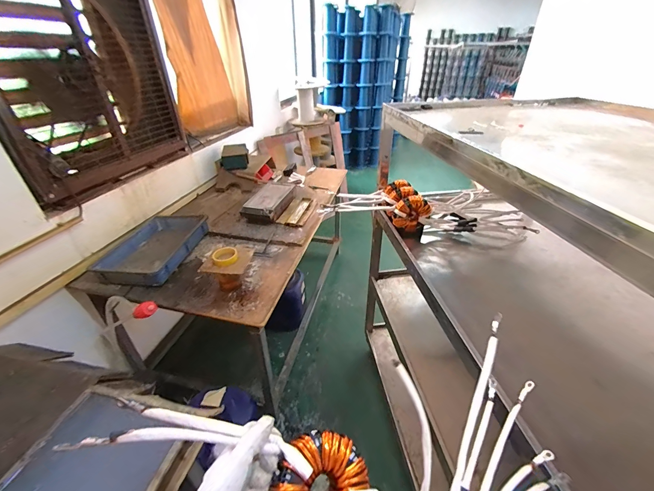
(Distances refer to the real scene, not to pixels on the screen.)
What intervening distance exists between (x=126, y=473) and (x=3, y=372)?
0.54 m

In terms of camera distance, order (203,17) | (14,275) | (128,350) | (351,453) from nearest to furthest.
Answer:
(351,453) → (14,275) → (128,350) → (203,17)

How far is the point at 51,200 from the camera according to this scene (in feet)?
3.66

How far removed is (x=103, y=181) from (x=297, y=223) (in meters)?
0.88

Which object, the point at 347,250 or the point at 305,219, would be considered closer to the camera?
the point at 305,219

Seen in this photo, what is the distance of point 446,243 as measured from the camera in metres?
1.13

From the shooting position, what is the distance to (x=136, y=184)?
57.49 inches

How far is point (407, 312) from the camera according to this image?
137.7 cm

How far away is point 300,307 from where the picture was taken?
1.85 m

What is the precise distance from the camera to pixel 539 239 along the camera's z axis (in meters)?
1.07

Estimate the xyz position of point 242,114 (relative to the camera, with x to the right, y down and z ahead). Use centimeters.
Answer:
(-70.6, -110.1, 246.4)

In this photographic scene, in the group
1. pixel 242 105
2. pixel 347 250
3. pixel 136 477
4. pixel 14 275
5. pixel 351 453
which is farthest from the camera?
pixel 347 250

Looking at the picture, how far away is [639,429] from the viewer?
67.9 centimetres

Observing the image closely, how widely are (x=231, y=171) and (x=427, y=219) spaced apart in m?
1.41

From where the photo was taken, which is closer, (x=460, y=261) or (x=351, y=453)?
(x=351, y=453)

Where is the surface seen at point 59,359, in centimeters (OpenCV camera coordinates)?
(-85.5, 36.8, 94.0)

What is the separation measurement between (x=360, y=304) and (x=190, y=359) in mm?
1210

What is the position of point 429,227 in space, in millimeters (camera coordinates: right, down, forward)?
(421, -71, 1191)

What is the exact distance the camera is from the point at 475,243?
44.43 inches

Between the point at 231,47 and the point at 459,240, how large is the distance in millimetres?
2338

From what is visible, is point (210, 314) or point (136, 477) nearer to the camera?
point (136, 477)

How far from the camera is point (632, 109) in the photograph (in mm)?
1068

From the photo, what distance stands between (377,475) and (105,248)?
1.58 meters
